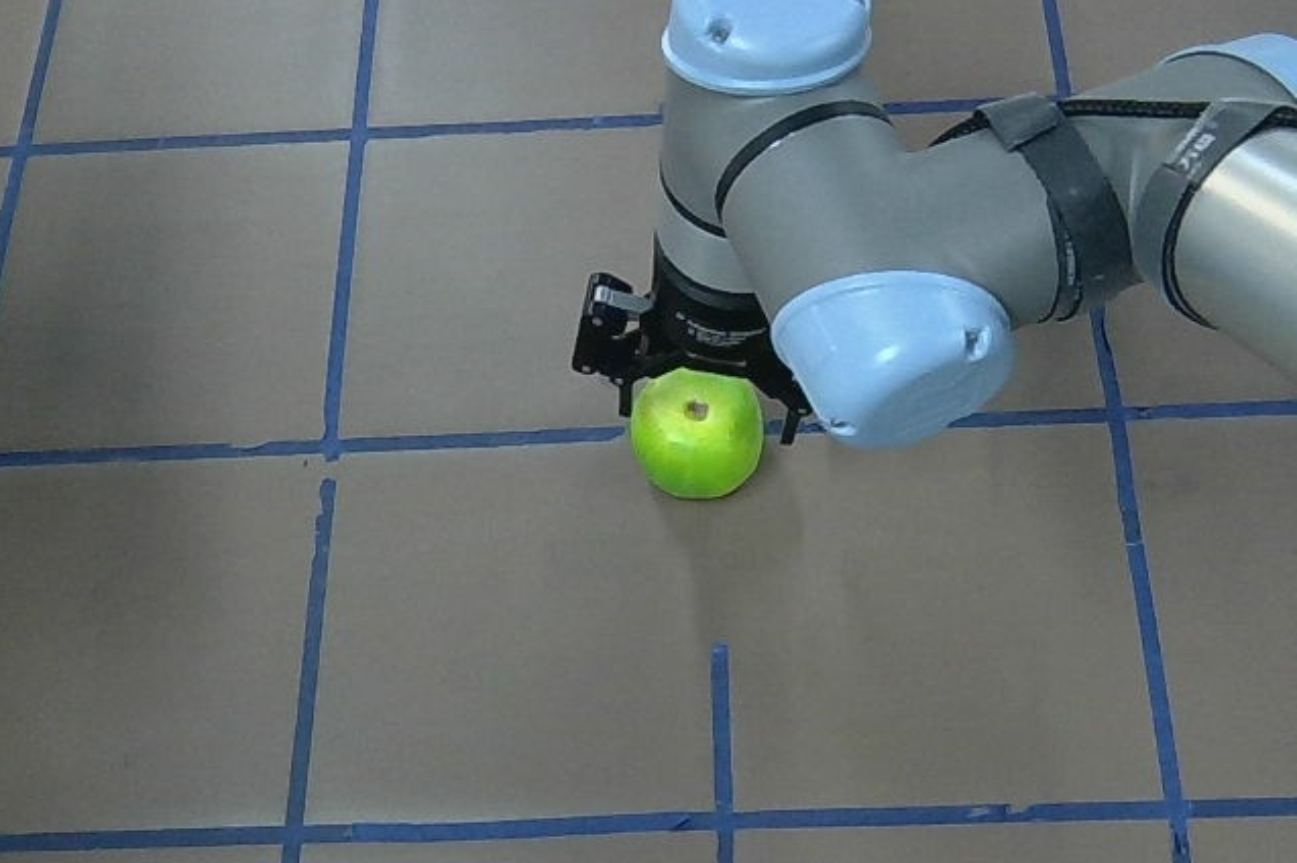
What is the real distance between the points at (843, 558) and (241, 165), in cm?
50.2
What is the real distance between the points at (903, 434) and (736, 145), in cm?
12.5
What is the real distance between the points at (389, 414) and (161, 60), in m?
0.350
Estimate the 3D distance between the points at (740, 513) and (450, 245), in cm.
27.3
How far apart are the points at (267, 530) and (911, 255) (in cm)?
51.8
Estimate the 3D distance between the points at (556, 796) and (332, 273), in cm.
38.2
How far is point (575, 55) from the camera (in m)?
1.009
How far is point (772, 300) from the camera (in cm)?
52.3
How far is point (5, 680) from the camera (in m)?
0.840
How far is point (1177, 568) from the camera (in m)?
0.833
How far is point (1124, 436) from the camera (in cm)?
86.7
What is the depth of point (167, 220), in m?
0.974
